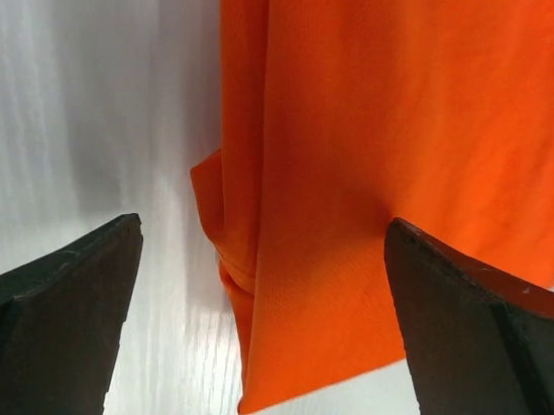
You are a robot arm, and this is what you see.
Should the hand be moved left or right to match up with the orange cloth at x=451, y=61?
right
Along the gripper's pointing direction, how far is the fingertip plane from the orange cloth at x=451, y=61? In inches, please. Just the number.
2
